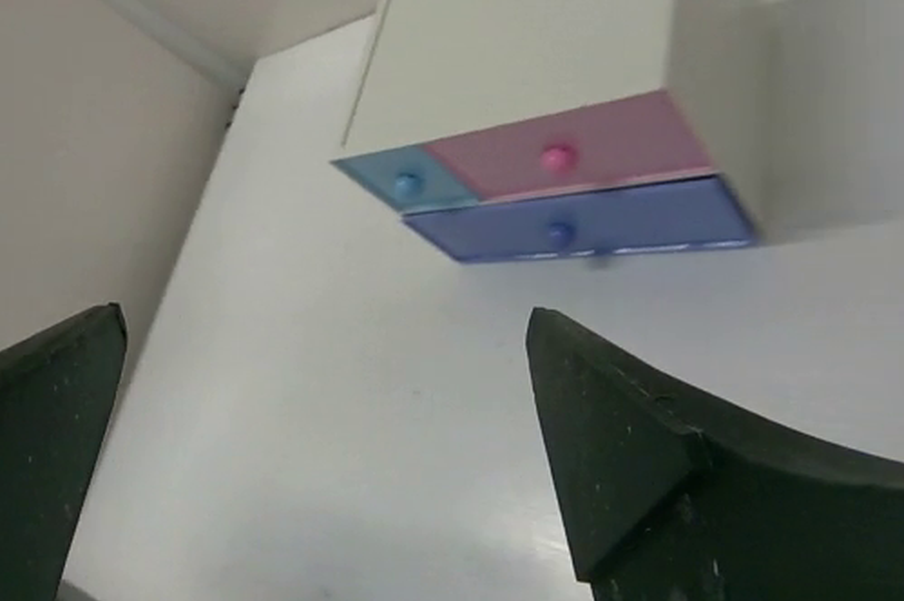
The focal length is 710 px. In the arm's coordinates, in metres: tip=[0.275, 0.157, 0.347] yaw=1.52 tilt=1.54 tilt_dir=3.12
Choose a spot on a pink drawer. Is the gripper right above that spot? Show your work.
Pink drawer: pixel (633, 140)
Going straight down, the gripper lands at: (781, 588)
Offset right in the image ≈ 0.026 m, ignoring height (the point only appears left of the landing spot because of the viewpoint)
Offset up in the image ≈ 0.192 m
Image right, in the arm's axes = (cos(yaw), sin(yaw)) = (cos(1.52), sin(1.52)) = (0.051, 0.999)
Image up, in the arm's axes = (-sin(yaw), cos(yaw)) = (-0.999, 0.051)
Move = offset right × image right + offset up × image up = 0.026 × (0.051, 0.999) + 0.192 × (-0.999, 0.051) = (-0.190, 0.036) m
Target = tip + move = (0.275, 0.157) + (-0.190, 0.036) = (0.085, 0.193) m
Distance to move = √((-0.190)² + 0.036²) = 0.193 m
Lined up (within 0.02 m)? 0.193 ≥ 0.02, so no
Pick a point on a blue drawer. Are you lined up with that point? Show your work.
Blue drawer: pixel (678, 216)
Going straight down, the gripper lands at: (781, 588)
Offset right in the image ≈ 0.020 m, ignoring height (the point only appears left of the landing spot because of the viewpoint)
Offset up in the image ≈ 0.193 m
Image right, in the arm's axes = (cos(yaw), sin(yaw)) = (cos(1.52), sin(1.52)) = (0.051, 0.999)
Image up, in the arm's axes = (-sin(yaw), cos(yaw)) = (-0.999, 0.051)
Move = offset right × image right + offset up × image up = 0.020 × (0.051, 0.999) + 0.193 × (-0.999, 0.051) = (-0.192, 0.030) m
Target = tip + move = (0.275, 0.157) + (-0.192, 0.030) = (0.083, 0.187) m
Distance to move = √((-0.192)² + 0.030²) = 0.194 m
Lined up (within 0.02 m)? 0.194 ≥ 0.02, so no
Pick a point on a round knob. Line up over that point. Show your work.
Round knob: pixel (560, 158)
Going straight down, the gripper lands at: (781, 588)
Offset right in the image ≈ -0.012 m
Offset up in the image ≈ 0.201 m
Image right, in the arm's axes = (cos(yaw), sin(yaw)) = (cos(1.52), sin(1.52)) = (0.051, 0.999)
Image up, in the arm's axes = (-sin(yaw), cos(yaw)) = (-0.999, 0.051)
Move = offset right × image right + offset up × image up = -0.012 × (0.051, 0.999) + 0.201 × (-0.999, 0.051) = (-0.201, -0.002) m
Target = tip + move = (0.275, 0.157) + (-0.201, -0.002) = (0.074, 0.155) m
Distance to move = √((-0.201)² + (-0.002)²) = 0.201 m
Already lined up (within 0.02 m)? 0.201 ≥ 0.02, so no
